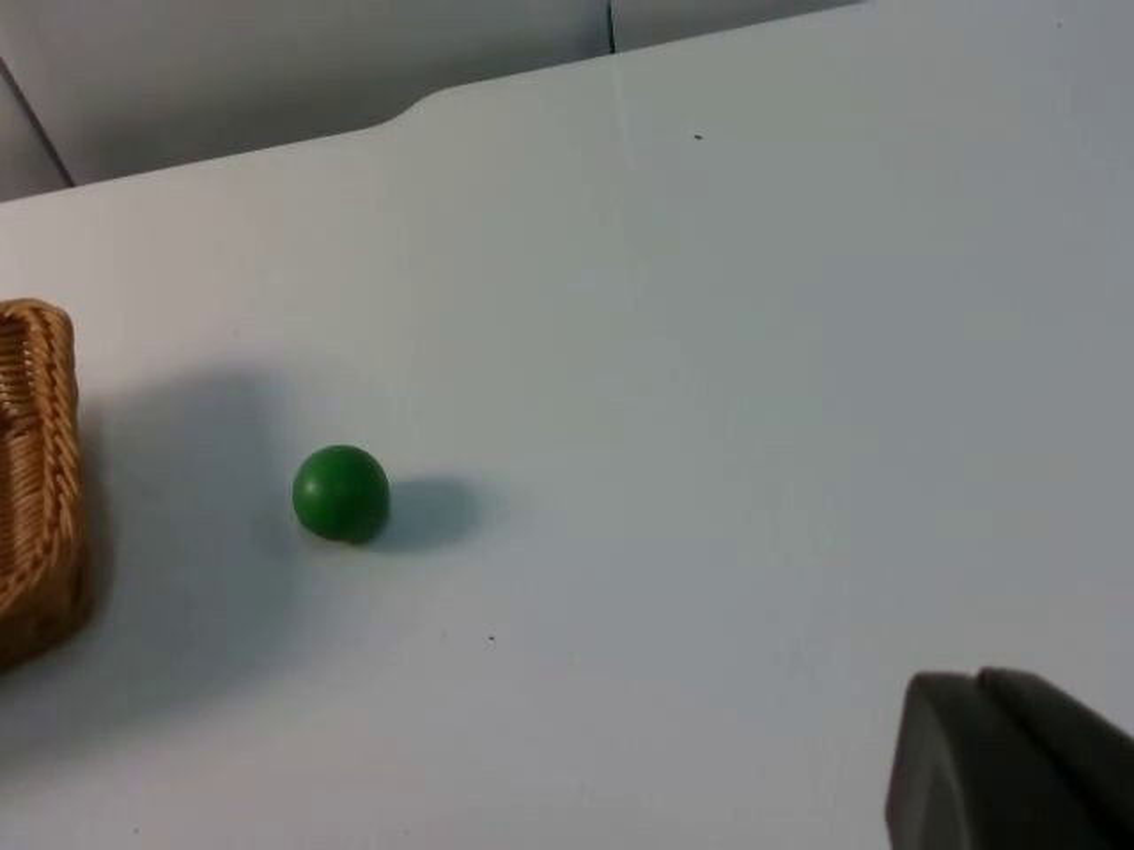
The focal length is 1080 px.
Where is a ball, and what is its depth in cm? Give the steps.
Location: (341, 494)
Endpoints: (292, 485), (390, 502)
Size in the image = √((390 − 292)² + (502 − 485)²) = 99 px
Real size ≈ 4.3 cm
Depth = focal length × real size / size in the image = 1080 × 4.3 / 99 = 46.9 cm
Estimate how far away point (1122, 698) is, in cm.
40.1
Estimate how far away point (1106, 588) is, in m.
0.430
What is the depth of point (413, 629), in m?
0.461
